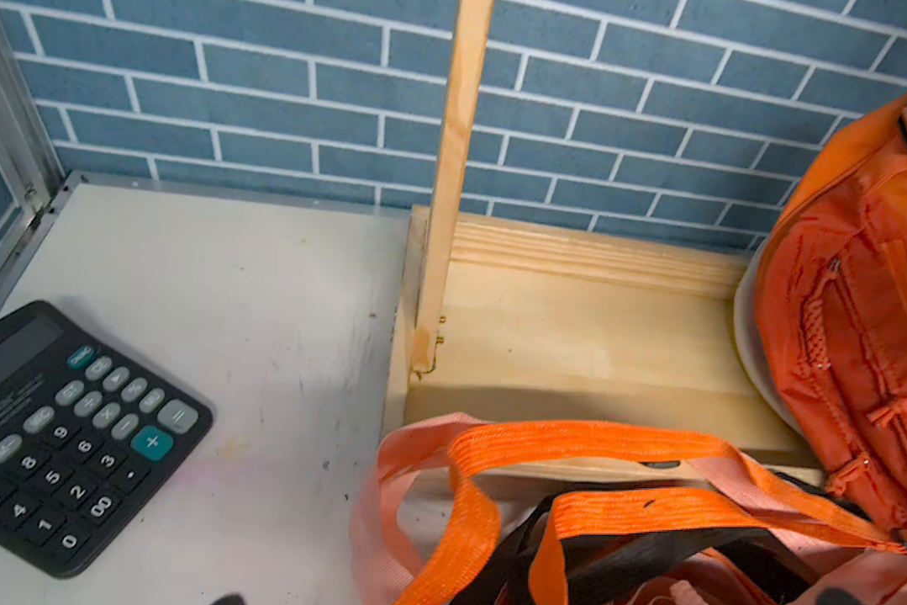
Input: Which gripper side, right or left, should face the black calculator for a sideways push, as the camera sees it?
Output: Left
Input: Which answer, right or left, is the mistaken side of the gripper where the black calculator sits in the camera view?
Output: Right
